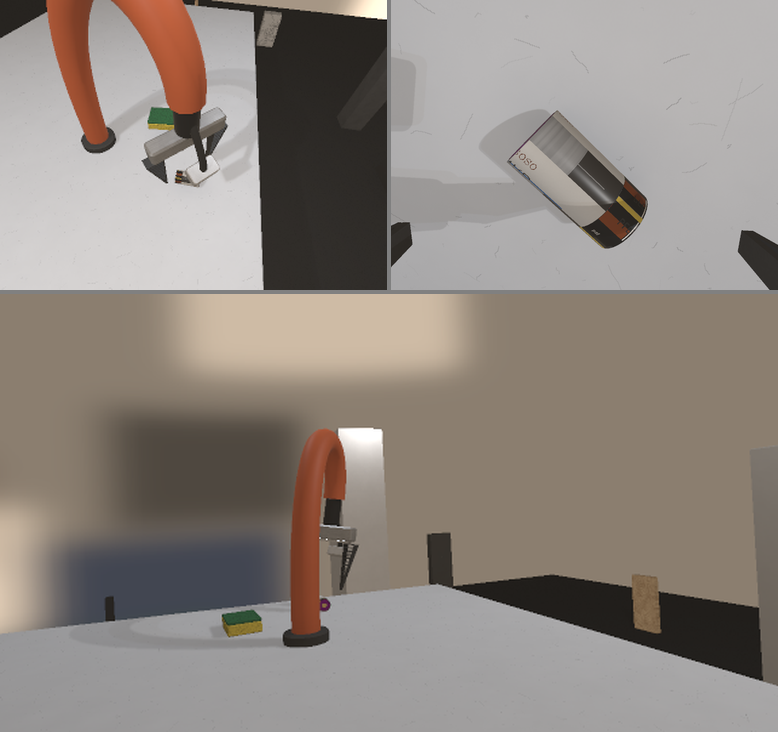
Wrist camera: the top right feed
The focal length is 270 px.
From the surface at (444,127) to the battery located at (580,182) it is 3.4 inches.
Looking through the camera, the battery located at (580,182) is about 4.5 inches away.
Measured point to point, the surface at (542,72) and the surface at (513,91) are 0.7 inches apart.
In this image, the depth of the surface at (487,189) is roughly 6.2 inches.
